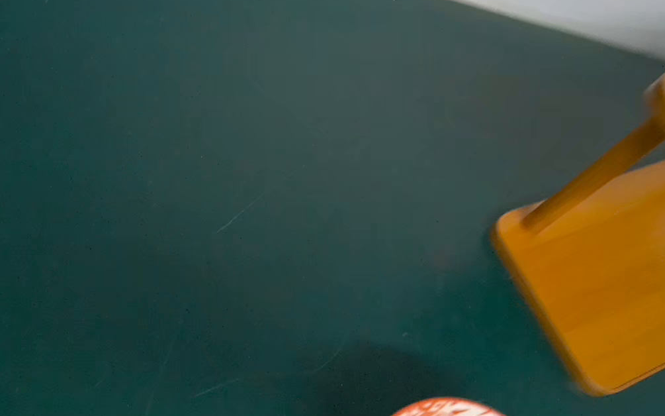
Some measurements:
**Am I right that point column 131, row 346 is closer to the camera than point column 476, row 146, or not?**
Yes

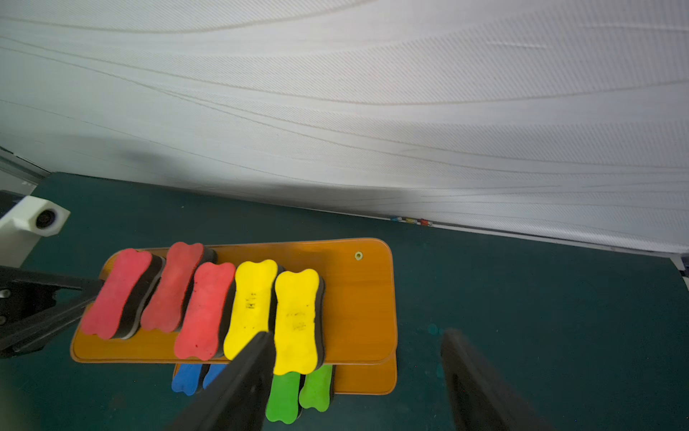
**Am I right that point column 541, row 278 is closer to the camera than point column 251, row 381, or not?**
No

